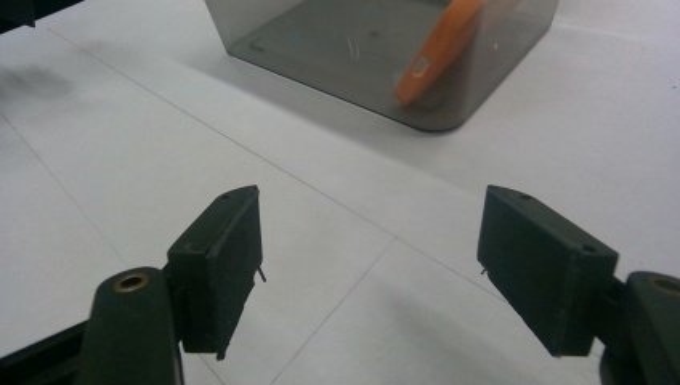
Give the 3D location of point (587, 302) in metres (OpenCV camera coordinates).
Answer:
(0.048, 0.021, 0.067)

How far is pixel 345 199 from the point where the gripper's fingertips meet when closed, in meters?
0.072

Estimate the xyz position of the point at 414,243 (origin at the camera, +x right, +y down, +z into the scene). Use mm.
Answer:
(35, 24, 162)

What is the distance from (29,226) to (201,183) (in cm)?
10.4

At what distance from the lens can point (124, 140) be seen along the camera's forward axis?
0.248 metres

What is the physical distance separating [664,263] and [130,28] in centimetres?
48.1

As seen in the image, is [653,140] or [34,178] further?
[34,178]

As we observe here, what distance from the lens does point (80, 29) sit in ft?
1.305

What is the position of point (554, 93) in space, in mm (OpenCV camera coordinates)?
(132, -60, 213)

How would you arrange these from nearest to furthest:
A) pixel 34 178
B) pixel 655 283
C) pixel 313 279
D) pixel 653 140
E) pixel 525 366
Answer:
pixel 655 283
pixel 525 366
pixel 313 279
pixel 653 140
pixel 34 178

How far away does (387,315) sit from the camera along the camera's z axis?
5.63 inches

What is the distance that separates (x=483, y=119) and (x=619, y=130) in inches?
2.74

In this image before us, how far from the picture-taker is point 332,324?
0.472 ft

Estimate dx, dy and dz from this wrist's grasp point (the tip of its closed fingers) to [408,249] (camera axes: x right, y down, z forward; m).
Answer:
(0.023, 0.020, 0.048)

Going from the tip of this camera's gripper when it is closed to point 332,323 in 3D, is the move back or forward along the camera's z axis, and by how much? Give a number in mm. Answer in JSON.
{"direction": "forward", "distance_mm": 32}

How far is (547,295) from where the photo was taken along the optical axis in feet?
0.237

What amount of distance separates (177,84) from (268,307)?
220 millimetres

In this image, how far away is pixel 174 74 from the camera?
0.299m

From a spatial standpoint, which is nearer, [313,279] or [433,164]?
[313,279]

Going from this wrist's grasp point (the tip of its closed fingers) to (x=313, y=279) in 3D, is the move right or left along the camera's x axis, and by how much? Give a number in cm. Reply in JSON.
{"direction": "left", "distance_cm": 2.0}

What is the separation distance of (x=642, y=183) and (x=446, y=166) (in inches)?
3.54

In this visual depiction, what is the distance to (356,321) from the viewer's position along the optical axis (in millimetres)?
143

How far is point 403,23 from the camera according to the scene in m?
0.163

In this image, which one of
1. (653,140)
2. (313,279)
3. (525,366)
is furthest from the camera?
(653,140)

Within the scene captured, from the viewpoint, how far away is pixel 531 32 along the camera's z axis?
0.752 feet

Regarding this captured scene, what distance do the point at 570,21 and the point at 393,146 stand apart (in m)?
0.186

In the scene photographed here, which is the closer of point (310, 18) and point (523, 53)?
point (310, 18)
